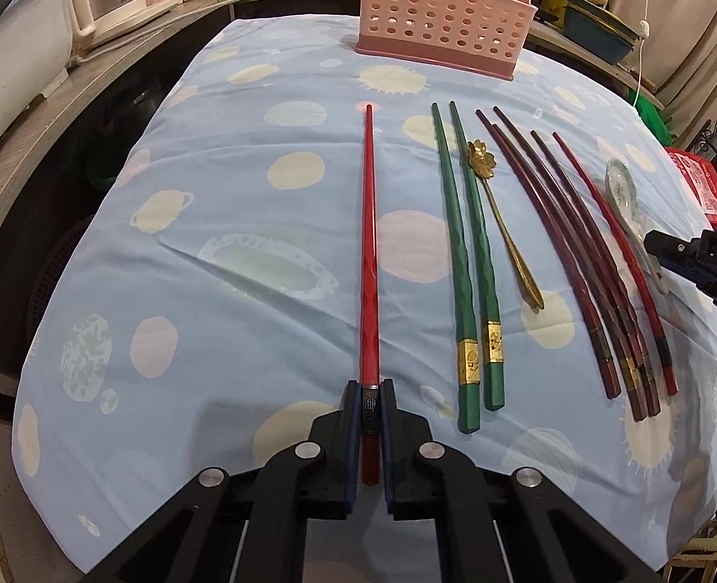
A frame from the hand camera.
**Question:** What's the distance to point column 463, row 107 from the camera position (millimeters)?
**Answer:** 229mm

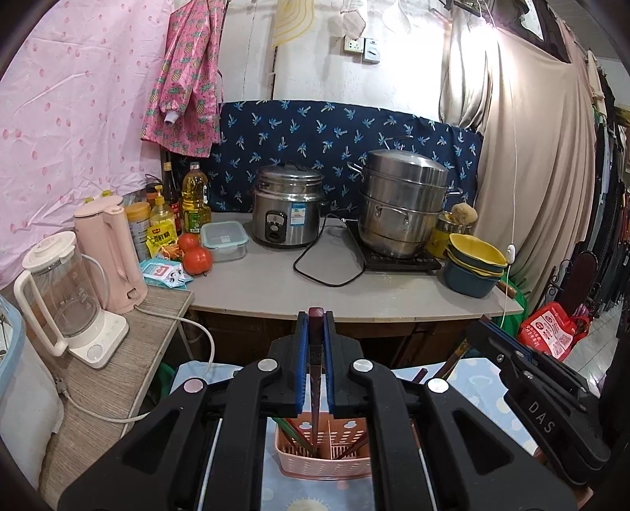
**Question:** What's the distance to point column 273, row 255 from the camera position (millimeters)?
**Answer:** 786mm

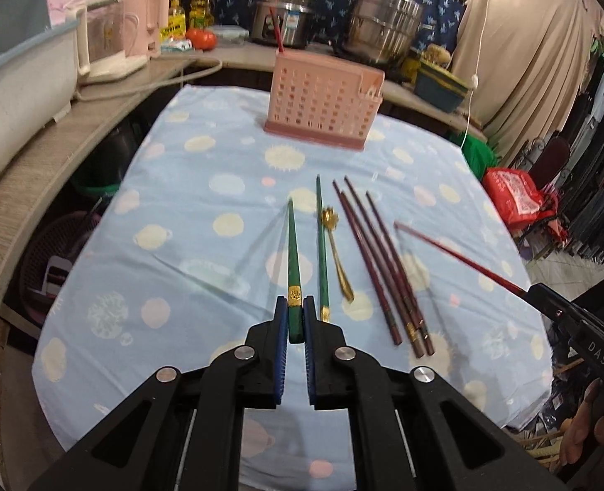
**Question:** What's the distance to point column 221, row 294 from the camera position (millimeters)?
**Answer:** 231mm

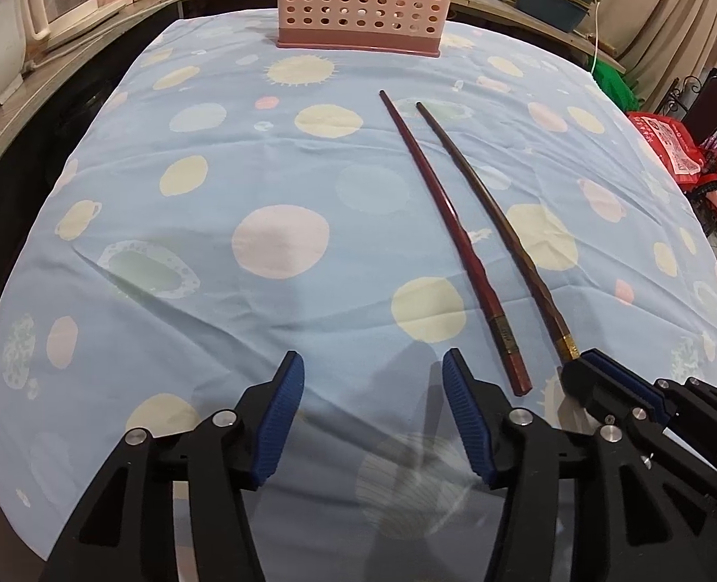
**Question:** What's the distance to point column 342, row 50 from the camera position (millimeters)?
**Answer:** 266mm

